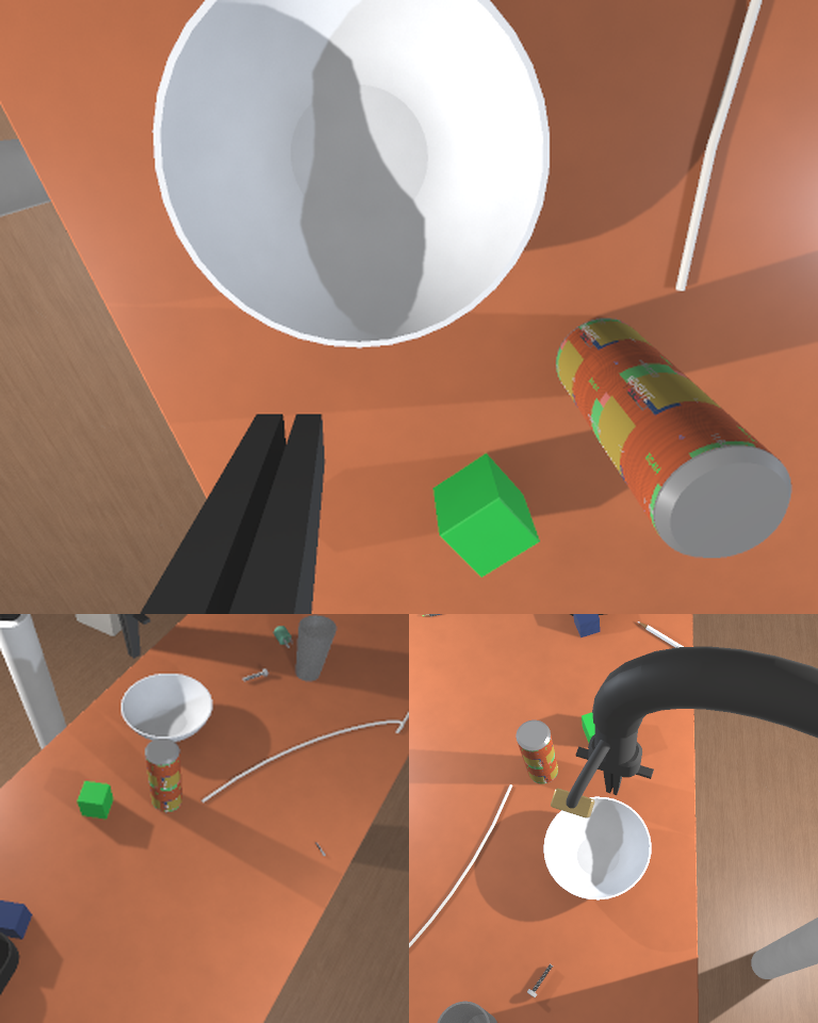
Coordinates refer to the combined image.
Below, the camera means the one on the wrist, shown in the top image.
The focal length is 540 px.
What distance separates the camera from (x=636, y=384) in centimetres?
24.9

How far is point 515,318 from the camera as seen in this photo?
31.8 centimetres

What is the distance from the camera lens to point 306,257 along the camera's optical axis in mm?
284

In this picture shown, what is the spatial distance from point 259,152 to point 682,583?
418 millimetres

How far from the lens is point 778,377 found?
341 mm

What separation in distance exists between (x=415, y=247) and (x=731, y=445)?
16.7 centimetres

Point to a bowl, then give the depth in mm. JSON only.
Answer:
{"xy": [352, 160], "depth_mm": 277}

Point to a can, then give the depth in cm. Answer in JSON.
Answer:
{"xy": [673, 443], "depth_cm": 21.1}

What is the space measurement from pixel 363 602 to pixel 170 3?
39.0 centimetres

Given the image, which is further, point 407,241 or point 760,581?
point 760,581

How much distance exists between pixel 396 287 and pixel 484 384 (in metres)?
0.093

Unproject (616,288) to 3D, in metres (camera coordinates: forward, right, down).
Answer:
(0.314, 0.120, -0.011)

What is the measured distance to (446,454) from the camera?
350 millimetres

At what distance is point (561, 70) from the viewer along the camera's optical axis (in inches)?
10.66

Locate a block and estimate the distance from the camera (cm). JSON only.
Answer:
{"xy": [483, 516], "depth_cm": 31.4}

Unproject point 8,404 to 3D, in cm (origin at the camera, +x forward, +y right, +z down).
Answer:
(126.6, -94.0, 23.1)

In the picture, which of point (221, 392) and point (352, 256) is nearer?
point (352, 256)

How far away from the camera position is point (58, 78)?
26.1cm

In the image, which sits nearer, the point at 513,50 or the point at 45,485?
the point at 513,50

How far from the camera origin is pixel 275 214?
279 millimetres
